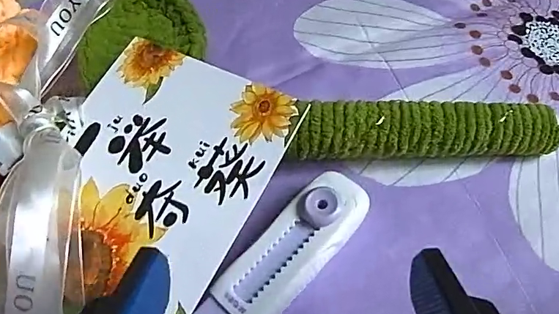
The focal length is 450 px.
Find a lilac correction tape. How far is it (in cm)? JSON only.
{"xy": [287, 264], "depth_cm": 15.3}
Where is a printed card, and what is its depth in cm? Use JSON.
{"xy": [177, 176], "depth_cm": 16.1}
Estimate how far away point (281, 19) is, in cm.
24.3
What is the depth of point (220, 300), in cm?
14.8
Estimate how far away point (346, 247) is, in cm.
16.9
